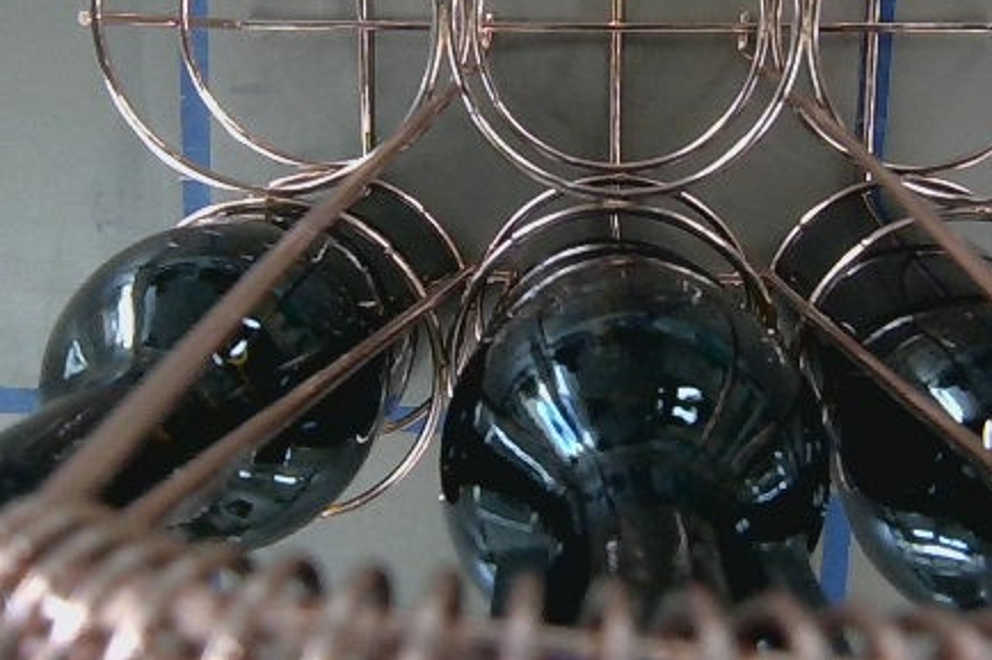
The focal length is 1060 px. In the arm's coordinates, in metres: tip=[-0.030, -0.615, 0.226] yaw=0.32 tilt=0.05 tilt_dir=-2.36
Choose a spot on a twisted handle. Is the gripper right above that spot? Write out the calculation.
Twisted handle: pixel (524, 658)
Spot straight below the gripper: (635, 314)
Error right in the image ~ -0.015 m
Error up in the image ~ 0.020 m (measured in the arm's xy plane; from this camera angle, the point appears below the landing spot)
Image right, in the arm's axes = (cos(yaw), sin(yaw)) = (cos(0.32), sin(0.32)) = (0.949, 0.315)
Image up, in the arm's axes = (-sin(yaw), cos(yaw)) = (-0.315, 0.949)
Move = error right * image right + error up * image up = -0.015 * (0.949, 0.315) + 0.020 * (-0.315, 0.949) = (-0.021, 0.014) m
Goal = tip + move = (-0.030, -0.615) + (-0.021, 0.014) = (-0.051, -0.601) m
Length of the move = sqrt((-0.021)**2 + 0.014**2) = 0.025 m
Lined up (within 0.02 m)? 0.025 >= 0.02, so no
